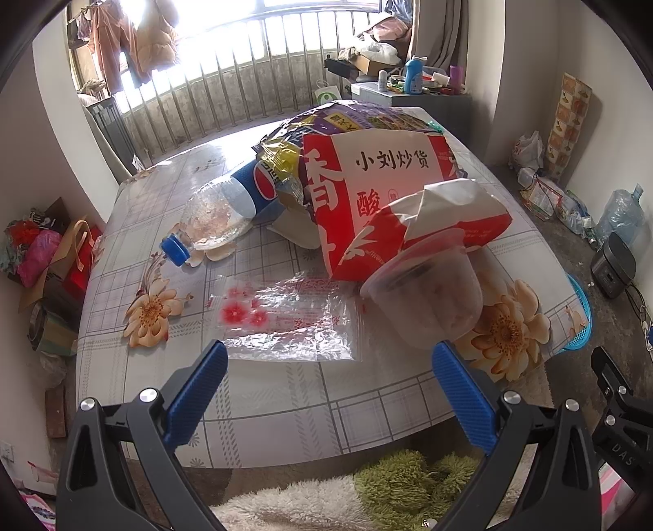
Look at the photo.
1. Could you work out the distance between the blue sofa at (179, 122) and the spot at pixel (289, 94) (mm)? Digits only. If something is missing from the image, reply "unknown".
unknown
2. Where in the image can you see a flower-patterned desk? If something is missing from the image, reply "unknown".
(286, 409)
3. Tell me how far into the scene the spot at pixel (176, 350) sits, measured from the camera. Answer in mm. Digits only.
189
